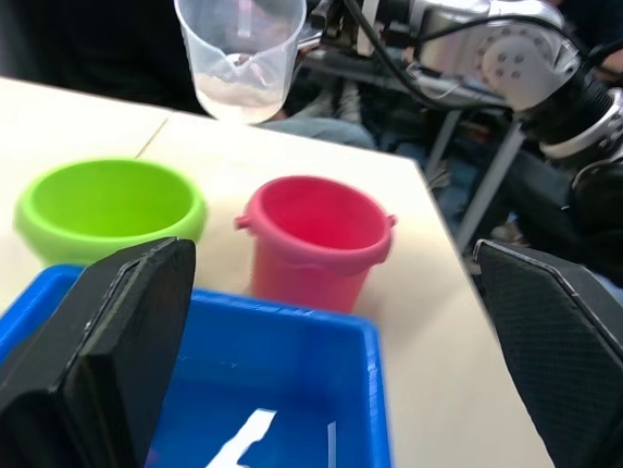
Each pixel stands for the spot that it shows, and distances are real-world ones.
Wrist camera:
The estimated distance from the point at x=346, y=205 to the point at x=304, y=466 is 185 millimeters.
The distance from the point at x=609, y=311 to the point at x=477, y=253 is 33 millimeters.
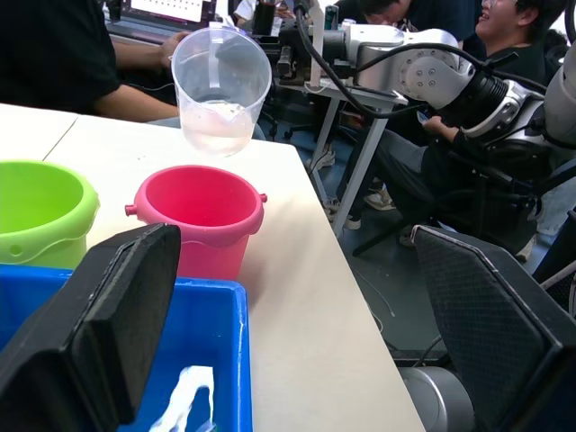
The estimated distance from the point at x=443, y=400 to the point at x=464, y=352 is 285 millimeters.
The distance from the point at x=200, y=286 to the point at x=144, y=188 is 109 millimeters.
